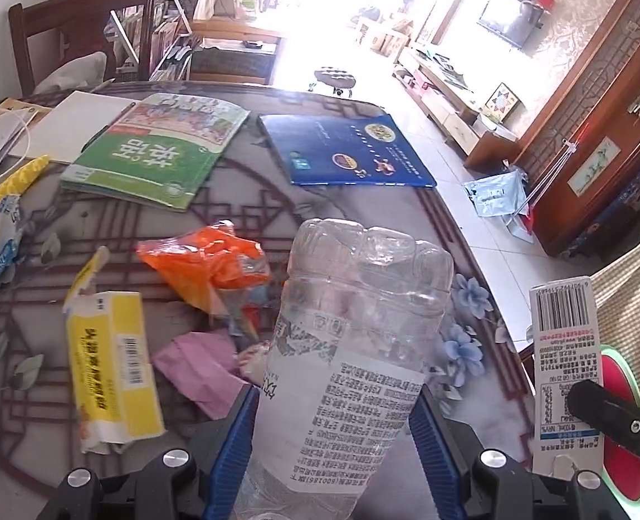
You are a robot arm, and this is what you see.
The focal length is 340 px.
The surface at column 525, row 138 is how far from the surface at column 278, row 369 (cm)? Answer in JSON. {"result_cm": 281.2}
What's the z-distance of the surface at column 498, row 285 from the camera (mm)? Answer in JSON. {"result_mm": 1654}
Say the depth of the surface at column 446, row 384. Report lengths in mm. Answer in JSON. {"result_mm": 311}
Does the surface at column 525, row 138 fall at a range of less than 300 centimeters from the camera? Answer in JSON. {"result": true}
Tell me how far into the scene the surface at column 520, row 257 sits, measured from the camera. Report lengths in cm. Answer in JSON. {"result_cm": 192.0}
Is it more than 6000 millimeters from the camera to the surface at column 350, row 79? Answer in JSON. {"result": false}
